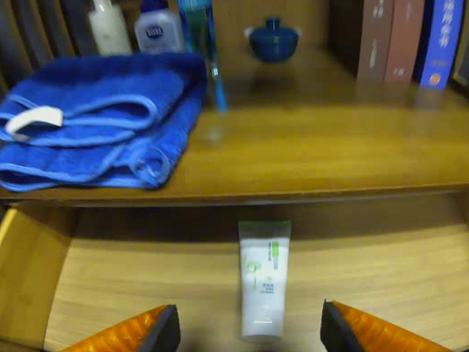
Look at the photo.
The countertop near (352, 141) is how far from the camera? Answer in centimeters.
23.3cm
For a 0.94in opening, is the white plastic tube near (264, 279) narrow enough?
No
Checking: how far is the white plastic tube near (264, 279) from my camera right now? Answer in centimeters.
25.5cm
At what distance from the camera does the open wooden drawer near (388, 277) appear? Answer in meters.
0.253m
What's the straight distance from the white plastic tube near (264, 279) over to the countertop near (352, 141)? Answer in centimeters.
15.8cm
